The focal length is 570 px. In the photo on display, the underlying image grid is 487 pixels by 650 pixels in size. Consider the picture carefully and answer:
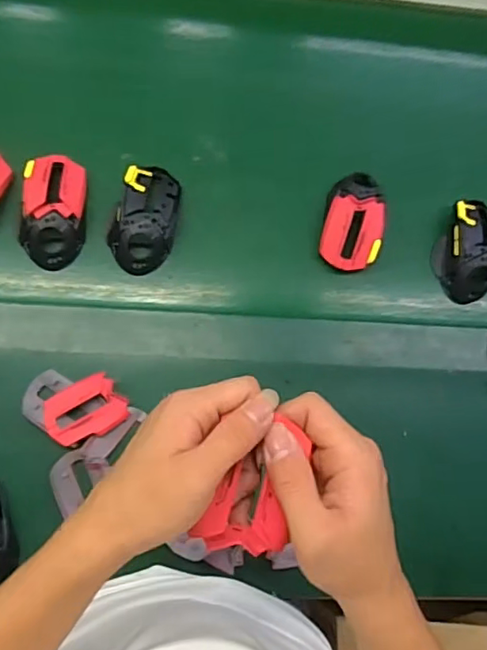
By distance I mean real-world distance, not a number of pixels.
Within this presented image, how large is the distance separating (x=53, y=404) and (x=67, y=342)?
0.066 meters

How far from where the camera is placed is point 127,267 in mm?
619

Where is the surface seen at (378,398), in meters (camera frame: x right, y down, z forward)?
(0.147, 0.084, 0.634)

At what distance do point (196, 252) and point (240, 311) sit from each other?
8.7 centimetres

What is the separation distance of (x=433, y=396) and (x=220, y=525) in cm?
40.8

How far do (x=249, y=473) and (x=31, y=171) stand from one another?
433 mm

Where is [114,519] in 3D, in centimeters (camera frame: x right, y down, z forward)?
(-6.6, 9.9, 27.8)

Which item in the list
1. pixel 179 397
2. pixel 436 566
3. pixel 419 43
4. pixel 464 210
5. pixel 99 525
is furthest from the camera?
pixel 419 43

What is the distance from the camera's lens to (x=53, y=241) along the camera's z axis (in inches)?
23.36

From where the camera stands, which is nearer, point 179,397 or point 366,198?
point 179,397

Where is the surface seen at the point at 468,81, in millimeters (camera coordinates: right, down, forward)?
(265, -286, 732)

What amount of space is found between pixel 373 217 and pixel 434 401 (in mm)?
212

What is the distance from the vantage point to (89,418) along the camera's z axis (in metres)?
0.558

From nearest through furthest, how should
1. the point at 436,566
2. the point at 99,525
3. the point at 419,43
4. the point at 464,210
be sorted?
1. the point at 99,525
2. the point at 436,566
3. the point at 464,210
4. the point at 419,43

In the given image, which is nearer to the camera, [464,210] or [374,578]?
[374,578]

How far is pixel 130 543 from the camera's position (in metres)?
0.280

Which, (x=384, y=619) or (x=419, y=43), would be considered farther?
(x=419, y=43)

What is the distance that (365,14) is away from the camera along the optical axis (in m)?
0.747

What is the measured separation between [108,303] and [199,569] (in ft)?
0.939

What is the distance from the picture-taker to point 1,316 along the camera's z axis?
581mm

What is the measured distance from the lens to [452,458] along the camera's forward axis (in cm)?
63.6

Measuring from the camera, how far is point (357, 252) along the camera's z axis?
64.4 cm

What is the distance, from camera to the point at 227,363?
60.3 centimetres
